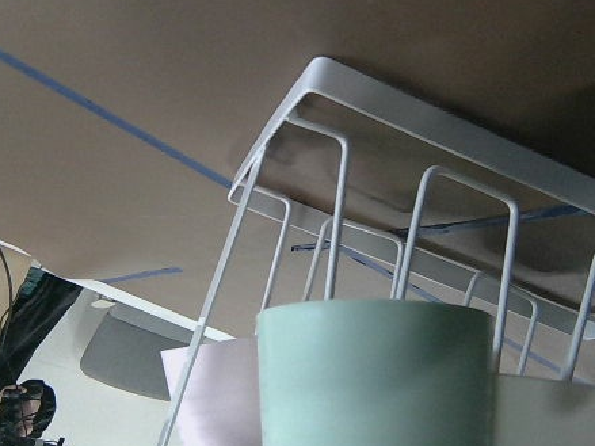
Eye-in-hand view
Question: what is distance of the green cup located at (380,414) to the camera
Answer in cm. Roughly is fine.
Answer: 17

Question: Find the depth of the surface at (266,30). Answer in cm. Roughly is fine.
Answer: 21

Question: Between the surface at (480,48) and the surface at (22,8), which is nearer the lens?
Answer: surface at (480,48)

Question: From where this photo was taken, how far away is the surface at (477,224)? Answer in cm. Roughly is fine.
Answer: 31

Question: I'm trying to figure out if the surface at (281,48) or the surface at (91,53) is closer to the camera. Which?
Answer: surface at (281,48)

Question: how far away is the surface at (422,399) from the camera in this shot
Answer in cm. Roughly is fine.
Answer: 17

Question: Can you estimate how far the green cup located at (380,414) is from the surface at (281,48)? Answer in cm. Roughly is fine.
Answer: 13

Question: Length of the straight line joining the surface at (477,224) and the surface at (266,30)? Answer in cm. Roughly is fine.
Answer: 15

